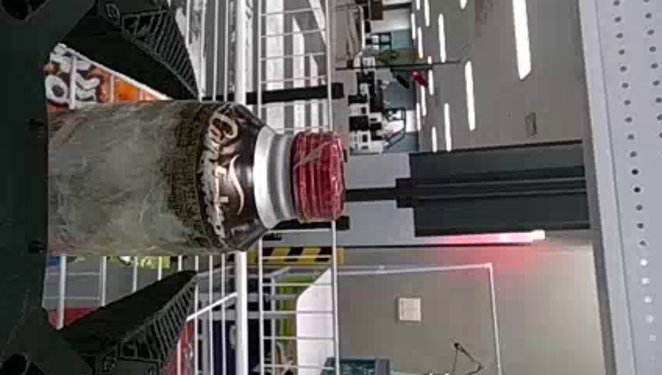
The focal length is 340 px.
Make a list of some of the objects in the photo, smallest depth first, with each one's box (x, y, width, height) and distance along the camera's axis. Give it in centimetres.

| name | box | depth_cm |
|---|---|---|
| white perforated metal panel | [581, 0, 81, 375] | 31.1 |
| white light switch | [398, 298, 24, 24] | 191.5 |

